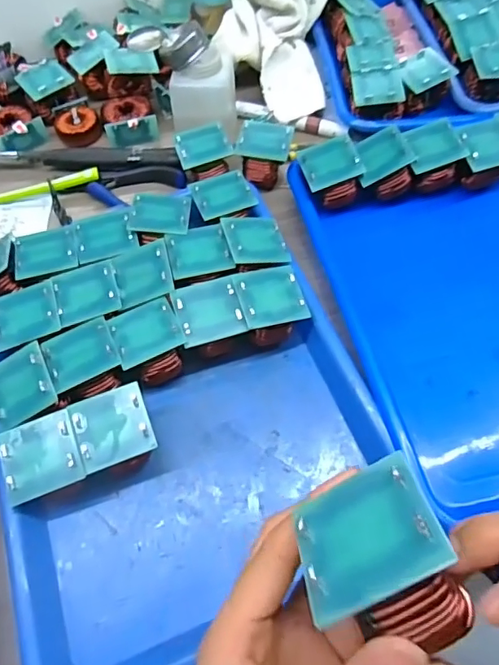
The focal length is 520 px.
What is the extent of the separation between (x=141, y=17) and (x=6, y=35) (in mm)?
148

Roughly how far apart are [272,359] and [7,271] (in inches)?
8.29

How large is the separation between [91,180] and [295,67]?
24.8cm

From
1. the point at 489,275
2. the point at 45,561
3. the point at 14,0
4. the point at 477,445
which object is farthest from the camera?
the point at 14,0

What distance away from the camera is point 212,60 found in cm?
43.9

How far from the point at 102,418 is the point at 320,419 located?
0.493ft

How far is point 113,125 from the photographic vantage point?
0.490 m

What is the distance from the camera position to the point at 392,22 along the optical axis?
60.7cm

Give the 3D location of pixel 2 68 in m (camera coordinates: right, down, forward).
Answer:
(-0.262, -0.279, 0.523)

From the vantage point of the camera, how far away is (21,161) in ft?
1.601

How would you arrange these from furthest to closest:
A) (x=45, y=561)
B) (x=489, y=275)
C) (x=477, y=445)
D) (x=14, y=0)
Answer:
(x=14, y=0)
(x=489, y=275)
(x=477, y=445)
(x=45, y=561)

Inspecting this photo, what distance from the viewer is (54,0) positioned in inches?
20.96

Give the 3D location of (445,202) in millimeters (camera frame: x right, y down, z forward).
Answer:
(175, -117, 463)

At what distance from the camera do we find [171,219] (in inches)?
15.91

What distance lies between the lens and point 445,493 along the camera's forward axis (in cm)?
34.1

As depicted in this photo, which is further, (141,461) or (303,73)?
(303,73)

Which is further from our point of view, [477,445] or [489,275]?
[489,275]

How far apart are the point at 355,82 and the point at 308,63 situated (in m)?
0.078

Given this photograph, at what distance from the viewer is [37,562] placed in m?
0.320

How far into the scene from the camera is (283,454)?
0.362 metres

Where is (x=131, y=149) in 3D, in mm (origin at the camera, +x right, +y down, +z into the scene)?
(-115, -177, 489)

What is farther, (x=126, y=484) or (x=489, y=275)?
(x=489, y=275)

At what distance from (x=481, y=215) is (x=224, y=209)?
228mm
